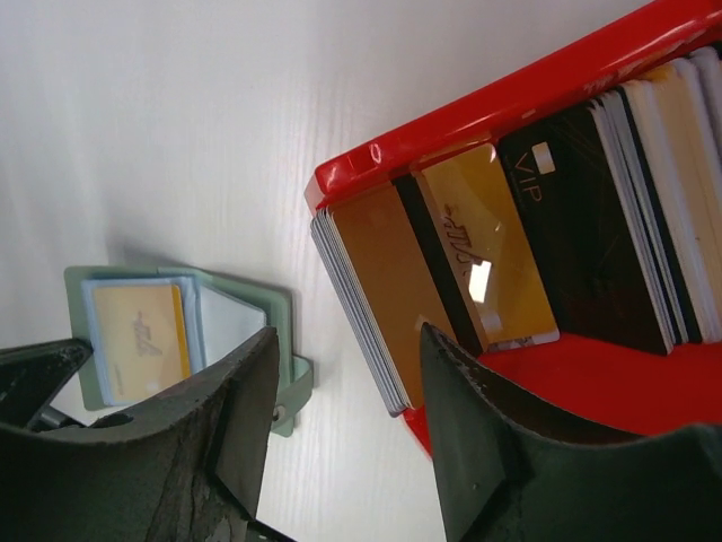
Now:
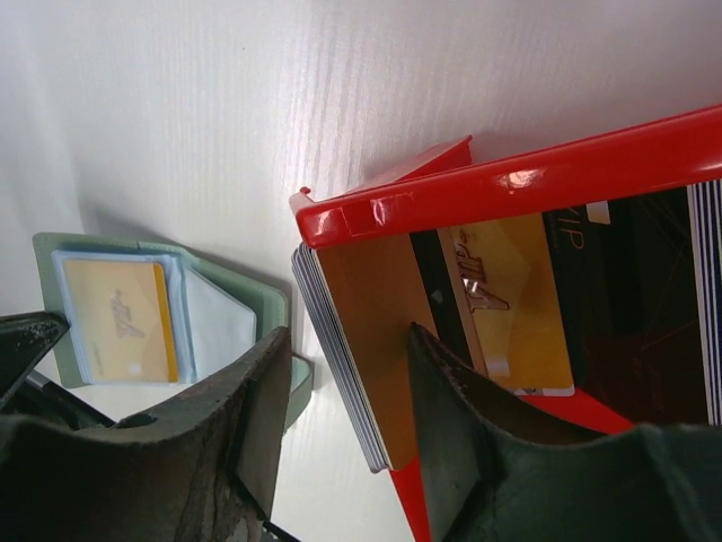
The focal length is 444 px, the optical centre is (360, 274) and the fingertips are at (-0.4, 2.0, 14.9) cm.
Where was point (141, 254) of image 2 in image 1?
[160, 278]
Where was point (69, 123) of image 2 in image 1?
[102, 169]
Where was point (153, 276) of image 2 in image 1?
[171, 296]
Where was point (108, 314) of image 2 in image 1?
[130, 335]
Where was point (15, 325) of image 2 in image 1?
[46, 349]
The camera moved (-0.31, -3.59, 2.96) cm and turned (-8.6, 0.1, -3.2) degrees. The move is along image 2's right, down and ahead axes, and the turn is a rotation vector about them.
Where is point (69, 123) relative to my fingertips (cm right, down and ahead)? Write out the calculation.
Match in image 1: (102, 169)
Lens distortion: small
Corrected for the turn = (102, 169) rotated by (8.6, -0.1, 3.2) degrees = (96, 80)
Shift in y = 80 − 123 = -43 px
Pixels from centre = 80 − 274 = -194 px
Depth = (focal length × move down − pixels from centre × move ahead) / shift = (444 × (-3.59) − (-194) × 2.96) / (-43) = (-1593.96 − (-574.24)) / (-43) = -1019.72 / (-43) = 23.7 cm
Right of the camera ≈ -15.8 cm
Down from the camera ≈ -8.2 cm
From the fingertips = (right, down, depth) − fingertips = (-15.8, -8.2, 23.7) − (-0.4, 2.0, 14.9) = (-15.4, -10.2, 8.8) cm
Would closing now pinch that exact spot? no
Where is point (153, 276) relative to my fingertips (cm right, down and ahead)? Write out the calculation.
Match in image 1: (171, 296)
Lens distortion: small
Corrected for the turn = (171, 296) rotated by (8.6, -0.1, 3.2) degrees = (170, 218)
Shift in y = 218 − 276 = -58 px
Pixels from centre = 218 − 274 = -56 px
Depth = (focal length × move down − pixels from centre × move ahead) / shift = (444 × (-3.59) − (-56) × 2.96) / (-58) = (-1593.96 − (-165.76)) / (-58) = -1428.2 / (-58) = 24.6 cm
Right of the camera = (x − centre x) × depth / focal length = (153 − 360) × 24.6 / 444 = -11.5 cm
Down from the camera = (y − centre y) × depth / focal length = (276 − 274) × 24.6 / 444 = 0.1 cm
From the fingertips = (right, down, depth) − fingertips = (-11.5, 0.1, 24.6) − (-0.4, 2.0, 14.9) = (-11.1, -1.9, 9.7) cm
Would closing now pinch that exact spot? no
